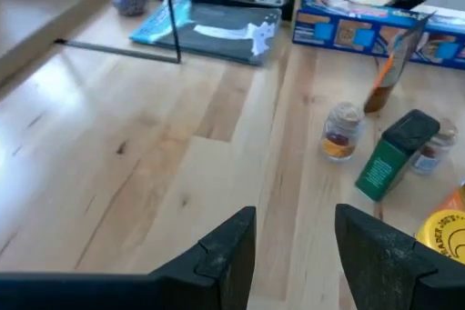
the green tin at pixel (395, 156) left-right relation to gripper: right
remaining end effector advance to the green tin at pixel (395, 156) (m): 0.15
